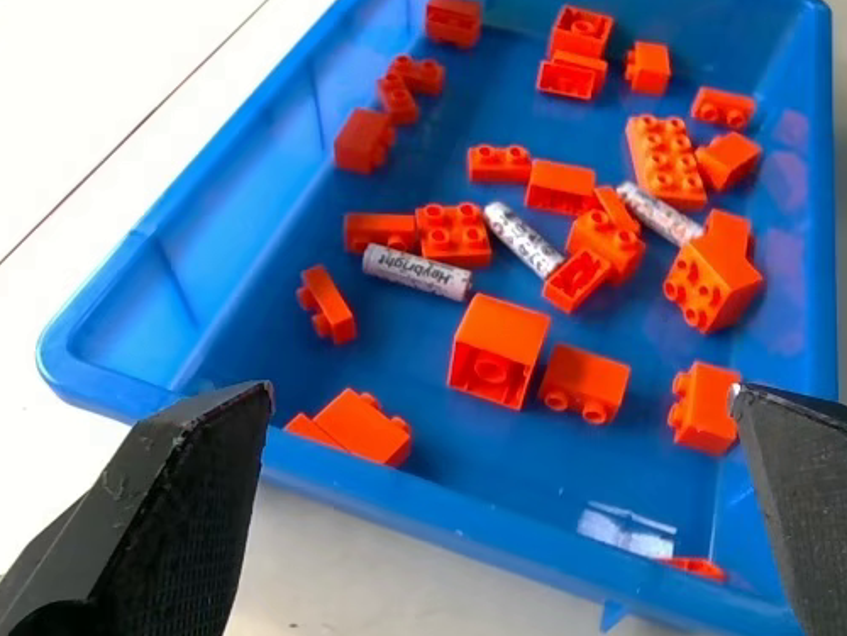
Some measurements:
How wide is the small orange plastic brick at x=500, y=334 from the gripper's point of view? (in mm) about 28 millimetres
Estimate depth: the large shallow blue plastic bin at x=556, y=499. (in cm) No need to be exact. about 23 centimetres
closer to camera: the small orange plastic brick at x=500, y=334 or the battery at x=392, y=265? the small orange plastic brick
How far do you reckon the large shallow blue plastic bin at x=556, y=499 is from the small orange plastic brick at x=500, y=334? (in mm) about 60 millimetres
